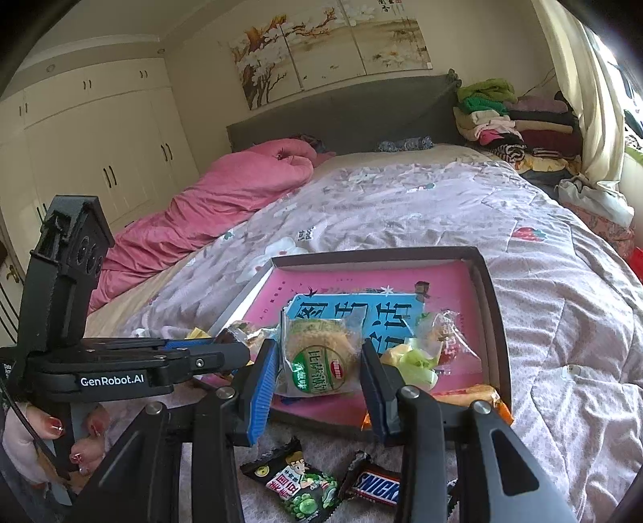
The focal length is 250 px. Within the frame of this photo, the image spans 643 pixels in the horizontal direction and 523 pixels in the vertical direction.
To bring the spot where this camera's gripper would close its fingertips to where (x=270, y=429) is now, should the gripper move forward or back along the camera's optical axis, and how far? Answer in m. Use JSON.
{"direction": "forward", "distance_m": 0.052}

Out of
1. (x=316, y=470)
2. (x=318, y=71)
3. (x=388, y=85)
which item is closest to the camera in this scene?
(x=316, y=470)

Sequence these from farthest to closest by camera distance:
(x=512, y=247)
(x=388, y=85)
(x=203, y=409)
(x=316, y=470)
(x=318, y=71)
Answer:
(x=318, y=71) > (x=388, y=85) > (x=512, y=247) > (x=316, y=470) > (x=203, y=409)

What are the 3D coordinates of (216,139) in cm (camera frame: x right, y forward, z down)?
(-111.7, 221.9, -155.9)

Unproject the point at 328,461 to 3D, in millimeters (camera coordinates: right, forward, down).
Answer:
(8, 152, 137)

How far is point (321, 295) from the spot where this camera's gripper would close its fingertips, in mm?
190

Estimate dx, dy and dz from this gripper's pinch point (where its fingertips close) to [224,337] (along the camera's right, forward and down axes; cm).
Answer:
(-7.2, 4.4, 0.5)

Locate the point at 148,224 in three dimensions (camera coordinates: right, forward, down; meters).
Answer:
(-0.566, 0.667, -0.190)

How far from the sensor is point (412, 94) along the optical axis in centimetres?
139.4

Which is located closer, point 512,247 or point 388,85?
point 512,247

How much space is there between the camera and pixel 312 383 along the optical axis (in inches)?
4.20

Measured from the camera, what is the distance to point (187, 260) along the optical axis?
0.634m

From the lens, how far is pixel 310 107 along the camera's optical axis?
173.7 centimetres

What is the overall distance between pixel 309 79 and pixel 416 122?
1.049 meters

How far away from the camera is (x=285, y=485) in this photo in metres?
0.124

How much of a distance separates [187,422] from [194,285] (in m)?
0.423

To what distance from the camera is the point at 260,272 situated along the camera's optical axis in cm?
35.9

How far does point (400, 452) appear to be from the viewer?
0.141m

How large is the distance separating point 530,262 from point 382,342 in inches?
9.35

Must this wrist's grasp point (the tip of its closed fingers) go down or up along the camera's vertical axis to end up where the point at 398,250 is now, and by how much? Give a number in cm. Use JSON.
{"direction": "up", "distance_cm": 7.7}

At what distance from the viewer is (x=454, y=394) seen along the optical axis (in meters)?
0.122

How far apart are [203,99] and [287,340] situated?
9.981 feet

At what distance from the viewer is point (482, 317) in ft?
0.656

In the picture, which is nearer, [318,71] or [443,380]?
[443,380]

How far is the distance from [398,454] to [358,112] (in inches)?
83.01

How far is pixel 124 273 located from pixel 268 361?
2.538 ft

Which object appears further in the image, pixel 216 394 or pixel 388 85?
pixel 388 85
